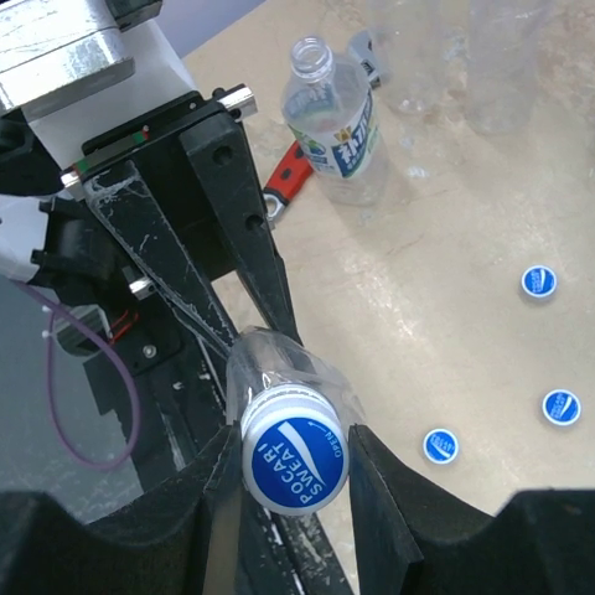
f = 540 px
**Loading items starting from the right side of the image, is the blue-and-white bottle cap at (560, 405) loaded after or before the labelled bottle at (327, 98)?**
Before

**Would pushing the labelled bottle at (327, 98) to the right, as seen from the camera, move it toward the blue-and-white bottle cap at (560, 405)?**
Yes

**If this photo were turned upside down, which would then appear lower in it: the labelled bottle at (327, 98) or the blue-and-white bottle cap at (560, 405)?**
The labelled bottle

